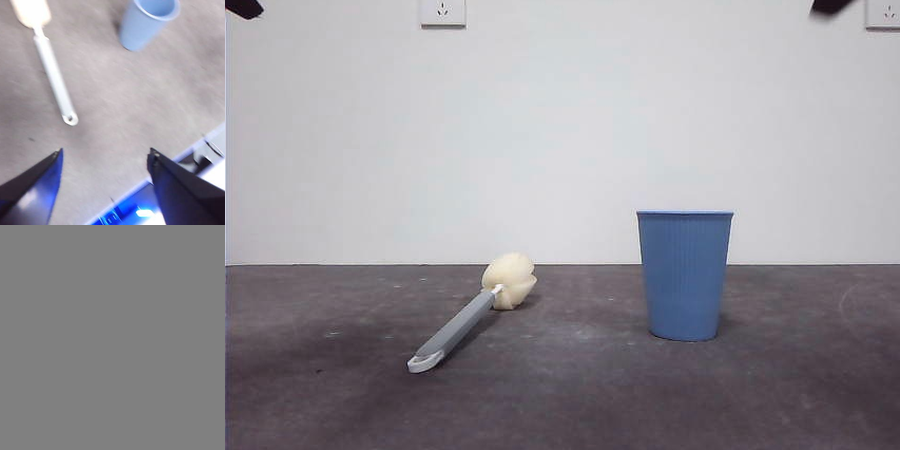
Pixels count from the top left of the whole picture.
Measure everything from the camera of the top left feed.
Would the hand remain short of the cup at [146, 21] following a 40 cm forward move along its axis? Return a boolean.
false

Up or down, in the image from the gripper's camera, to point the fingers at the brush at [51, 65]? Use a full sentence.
Per the wrist feed, pointing the jaws at the brush at [51, 65] needs a move up.

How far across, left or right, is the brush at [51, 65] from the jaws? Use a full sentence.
The left/right displacement of the brush at [51, 65] relative to the tool tip is 9.2 cm to the left.

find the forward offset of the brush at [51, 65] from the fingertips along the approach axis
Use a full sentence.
Measured along the approach axis, the fingertips are short of the brush at [51, 65] by 25.2 cm.

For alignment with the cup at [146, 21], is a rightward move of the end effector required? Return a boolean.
true

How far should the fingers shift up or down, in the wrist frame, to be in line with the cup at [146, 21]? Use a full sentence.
In the wrist camera image, the vertical offset of the cup at [146, 21] from the gripper's pointing line is 9.0 cm up.

